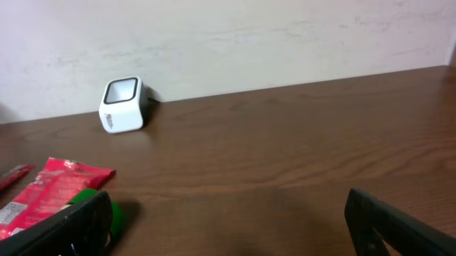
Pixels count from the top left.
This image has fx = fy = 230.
Prompt: The package at pixel column 67, row 176 — left of the gripper or not? Answer yes or no.
Response: Yes.

Prompt: At what distance from the camera does the package at pixel column 67, row 176 appear?
Response: 34.1 centimeters.

